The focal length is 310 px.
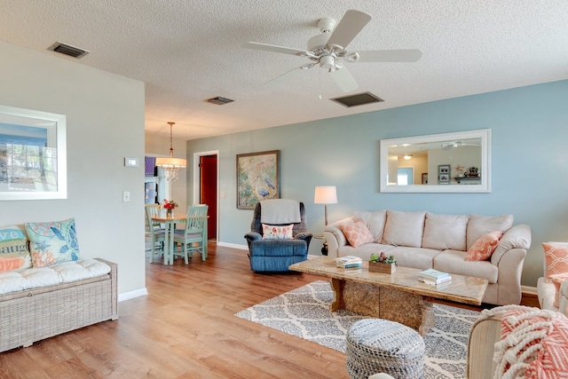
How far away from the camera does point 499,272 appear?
3.10 meters

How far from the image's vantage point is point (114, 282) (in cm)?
293

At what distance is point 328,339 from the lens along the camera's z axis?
2.52 m

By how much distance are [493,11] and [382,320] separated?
2239 millimetres

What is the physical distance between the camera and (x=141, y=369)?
210 centimetres

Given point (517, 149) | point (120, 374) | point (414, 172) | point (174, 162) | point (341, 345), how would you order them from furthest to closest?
1. point (174, 162)
2. point (414, 172)
3. point (517, 149)
4. point (341, 345)
5. point (120, 374)

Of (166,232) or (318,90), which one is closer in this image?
(318,90)

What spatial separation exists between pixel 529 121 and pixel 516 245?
5.42 feet

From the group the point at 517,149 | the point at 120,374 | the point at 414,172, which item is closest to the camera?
the point at 120,374

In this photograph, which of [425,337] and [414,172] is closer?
[425,337]

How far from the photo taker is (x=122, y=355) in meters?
2.29

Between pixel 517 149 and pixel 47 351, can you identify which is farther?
pixel 517 149

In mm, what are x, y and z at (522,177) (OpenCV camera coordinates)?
(2860, -138, 3768)

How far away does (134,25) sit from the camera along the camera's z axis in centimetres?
238

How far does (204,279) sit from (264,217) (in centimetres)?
139

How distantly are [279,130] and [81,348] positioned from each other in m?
4.60

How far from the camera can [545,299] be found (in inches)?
92.7

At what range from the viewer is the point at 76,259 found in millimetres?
2936

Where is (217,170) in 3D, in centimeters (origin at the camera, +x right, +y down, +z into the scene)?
(-148, -42, 703)

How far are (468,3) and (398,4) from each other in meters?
0.46

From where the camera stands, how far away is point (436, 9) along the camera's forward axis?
2.16 metres

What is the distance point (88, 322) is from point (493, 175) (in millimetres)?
4710

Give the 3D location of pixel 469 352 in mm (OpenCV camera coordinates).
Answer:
(650, 574, 1103)
